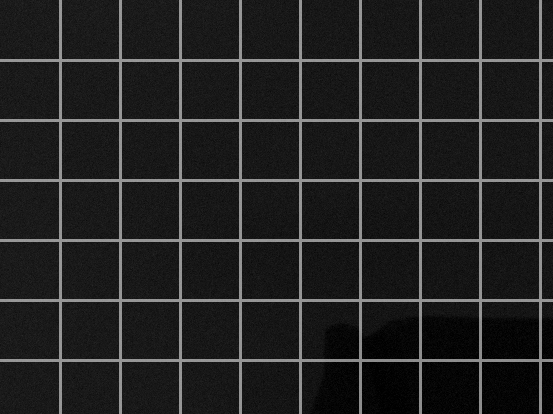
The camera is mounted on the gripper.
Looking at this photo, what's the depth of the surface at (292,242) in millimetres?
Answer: 148 millimeters.
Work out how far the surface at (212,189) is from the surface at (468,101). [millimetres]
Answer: 96 millimeters.
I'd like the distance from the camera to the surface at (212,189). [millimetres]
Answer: 150 millimeters.
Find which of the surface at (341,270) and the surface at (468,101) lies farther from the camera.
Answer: The surface at (468,101).
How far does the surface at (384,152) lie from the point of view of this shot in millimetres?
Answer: 167 millimeters.
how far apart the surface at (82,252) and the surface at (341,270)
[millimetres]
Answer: 69 millimeters.
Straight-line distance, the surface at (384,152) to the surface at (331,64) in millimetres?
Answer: 36 millimeters.
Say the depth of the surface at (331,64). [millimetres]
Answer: 177 millimeters.
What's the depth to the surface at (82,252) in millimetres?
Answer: 136 millimeters.
